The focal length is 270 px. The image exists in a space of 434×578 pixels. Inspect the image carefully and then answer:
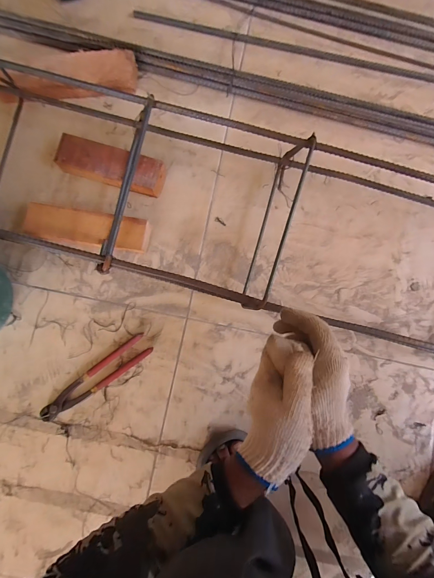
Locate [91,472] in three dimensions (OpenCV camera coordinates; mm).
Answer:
(-231, 338, 501)

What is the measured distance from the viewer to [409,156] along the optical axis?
573 millimetres

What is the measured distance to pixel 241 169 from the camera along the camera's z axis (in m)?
0.559

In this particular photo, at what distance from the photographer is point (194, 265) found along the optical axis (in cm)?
54.1

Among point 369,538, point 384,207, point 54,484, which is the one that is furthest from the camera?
point 384,207

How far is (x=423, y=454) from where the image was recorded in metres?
0.515

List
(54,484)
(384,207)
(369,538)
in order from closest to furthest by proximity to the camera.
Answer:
(369,538) < (54,484) < (384,207)

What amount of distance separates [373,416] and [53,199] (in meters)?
0.762

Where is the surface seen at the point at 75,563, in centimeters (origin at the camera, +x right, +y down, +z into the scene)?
(-13.6, 26.4, 26.1)

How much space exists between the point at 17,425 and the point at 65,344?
0.538 ft

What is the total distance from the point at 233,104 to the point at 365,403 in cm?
65.7

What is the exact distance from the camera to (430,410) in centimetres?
52.8

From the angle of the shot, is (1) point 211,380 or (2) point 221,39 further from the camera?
(2) point 221,39

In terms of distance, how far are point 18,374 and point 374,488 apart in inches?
23.30

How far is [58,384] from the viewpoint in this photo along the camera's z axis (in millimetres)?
511

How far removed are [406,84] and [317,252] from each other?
41.2cm

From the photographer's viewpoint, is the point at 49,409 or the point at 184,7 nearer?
the point at 49,409

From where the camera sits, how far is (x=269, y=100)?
22.32 inches

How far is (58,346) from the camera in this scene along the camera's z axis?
1.721 feet

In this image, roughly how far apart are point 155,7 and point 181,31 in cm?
8.2

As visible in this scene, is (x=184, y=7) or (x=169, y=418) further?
(x=184, y=7)

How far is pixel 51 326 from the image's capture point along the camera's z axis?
0.523m

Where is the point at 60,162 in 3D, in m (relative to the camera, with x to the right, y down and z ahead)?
(-0.304, -0.245, 0.529)
